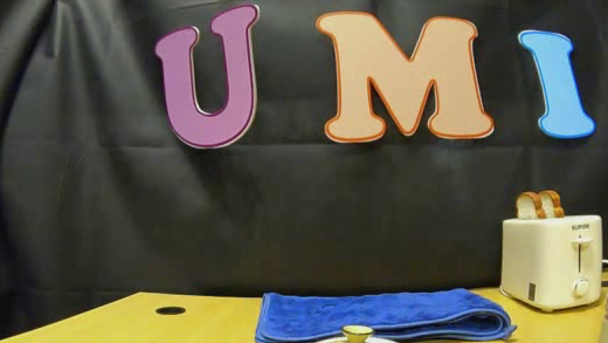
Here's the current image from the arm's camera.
(1) depth of the surface at (x=76, y=13)
Solution: 0.732 meters.
(2) Estimate depth: the surface at (x=532, y=199).
Solution: 0.569 meters.
(3) From this vantage point, how far off is the surface at (x=32, y=64)?
Solution: 0.642 meters.
(4) Guess how far the surface at (x=56, y=207) is from the lens.
Solution: 0.655 meters.
(5) Looking at this photo, what's the depth of the surface at (x=491, y=260)?
Solution: 0.706 meters.
(6) In this picture, how far from the camera is the surface at (x=343, y=289)?
Solution: 0.740 meters.
(7) Now find how far the surface at (x=56, y=207) is from the surface at (x=112, y=157).
Solution: 0.179 meters.
(8) What's the range from the camera to the surface at (x=112, y=157)?
Solution: 0.761 meters.
